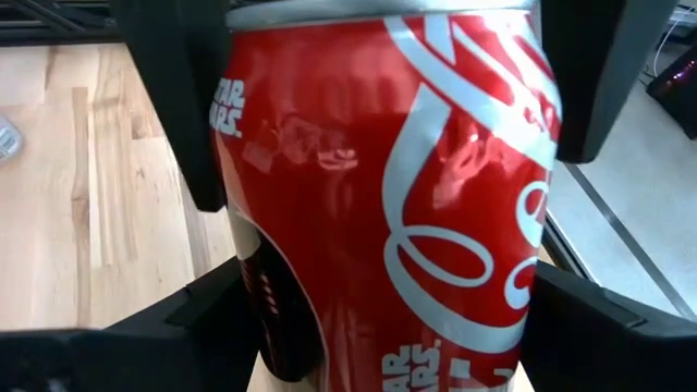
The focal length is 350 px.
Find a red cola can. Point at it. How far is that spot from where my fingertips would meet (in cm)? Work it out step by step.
Where the fingertips would meet: at (389, 255), depth: about 10.9 cm
Red cola can: at (386, 109), depth: about 5.4 cm
Ahead = object depth - fingertip depth = 5.4 - 10.9 = -5.5 cm
Right of the fingertips: about -0.6 cm
Down from the fingertips: about -3.2 cm
Total distance = sqrt(ahead^2 + right^2 + down^2) = sqrt((-5.5)^2 + (-0.6)^2 + (-3.2)^2) = 6.4 cm
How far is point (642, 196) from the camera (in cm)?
182.2
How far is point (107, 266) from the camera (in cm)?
33.4
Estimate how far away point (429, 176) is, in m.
0.056
